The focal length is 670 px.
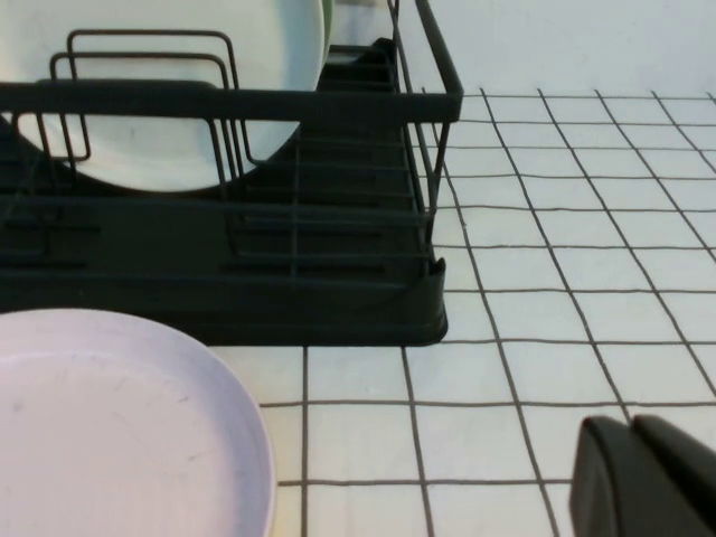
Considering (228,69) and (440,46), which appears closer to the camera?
(440,46)

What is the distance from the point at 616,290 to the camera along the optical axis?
0.377 metres

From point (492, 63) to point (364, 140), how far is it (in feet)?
0.544

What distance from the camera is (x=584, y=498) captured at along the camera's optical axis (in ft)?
0.355

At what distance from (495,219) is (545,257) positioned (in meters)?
0.042

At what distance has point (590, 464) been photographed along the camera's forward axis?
0.105 meters

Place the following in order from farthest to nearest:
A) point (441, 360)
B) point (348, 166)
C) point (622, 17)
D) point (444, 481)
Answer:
point (622, 17)
point (348, 166)
point (441, 360)
point (444, 481)

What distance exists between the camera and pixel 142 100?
250 millimetres

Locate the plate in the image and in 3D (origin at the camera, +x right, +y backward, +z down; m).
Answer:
(112, 424), at (-0.098, -0.283, 0.062)

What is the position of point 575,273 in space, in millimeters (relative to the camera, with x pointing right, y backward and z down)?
(129, -386, -2)

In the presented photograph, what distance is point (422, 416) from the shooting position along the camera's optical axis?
0.302m

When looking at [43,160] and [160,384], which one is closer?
[160,384]

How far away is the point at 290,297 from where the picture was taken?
1.058 ft

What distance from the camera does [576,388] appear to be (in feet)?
1.056

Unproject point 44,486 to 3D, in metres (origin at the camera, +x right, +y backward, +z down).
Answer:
(-0.117, -0.262, 0.081)

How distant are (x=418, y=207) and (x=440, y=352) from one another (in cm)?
9.8

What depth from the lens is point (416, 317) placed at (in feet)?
1.070

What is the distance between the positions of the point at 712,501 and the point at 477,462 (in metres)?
0.207
